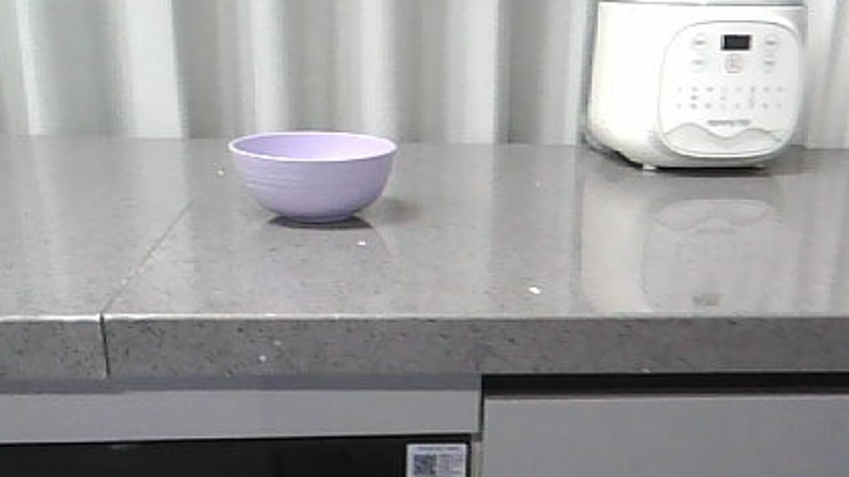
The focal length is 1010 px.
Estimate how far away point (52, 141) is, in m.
1.15
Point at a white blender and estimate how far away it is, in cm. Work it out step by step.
Pixel: (696, 80)
Opposite edges: (594, 34), (803, 34)
Span in pixels = 803 - 594 = 209 px
Physical span ≈ 21.4 cm
Depth = focal length · physical span / span in pixels = 1010 · 21.4 / 209 = 103.4 cm
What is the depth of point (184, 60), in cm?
116.7
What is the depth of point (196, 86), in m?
1.19
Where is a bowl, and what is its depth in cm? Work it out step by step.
Pixel: (311, 176)
Opposite edges: (239, 176), (386, 176)
Span in pixels = 386 - 239 = 147 px
Physical span ≈ 11.5 cm
Depth = focal length · physical span / span in pixels = 1010 · 11.5 / 147 = 79.0 cm
